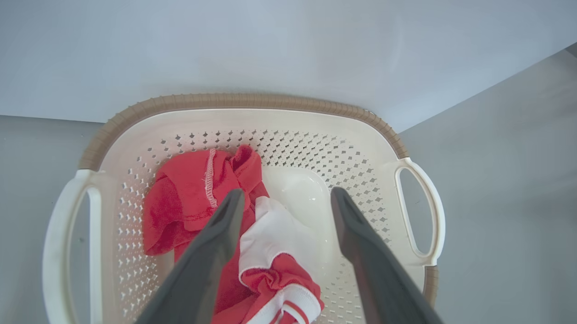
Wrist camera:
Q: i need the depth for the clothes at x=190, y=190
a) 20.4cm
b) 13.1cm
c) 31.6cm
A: a
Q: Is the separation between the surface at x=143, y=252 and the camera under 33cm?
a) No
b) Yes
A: b
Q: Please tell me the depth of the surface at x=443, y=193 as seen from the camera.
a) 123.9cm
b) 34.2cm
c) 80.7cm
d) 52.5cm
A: d
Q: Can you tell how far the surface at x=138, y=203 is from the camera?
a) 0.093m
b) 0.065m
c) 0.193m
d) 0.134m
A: c
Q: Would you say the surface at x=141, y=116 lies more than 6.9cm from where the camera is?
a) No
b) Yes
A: b
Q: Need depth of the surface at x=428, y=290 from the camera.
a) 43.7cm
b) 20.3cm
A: b
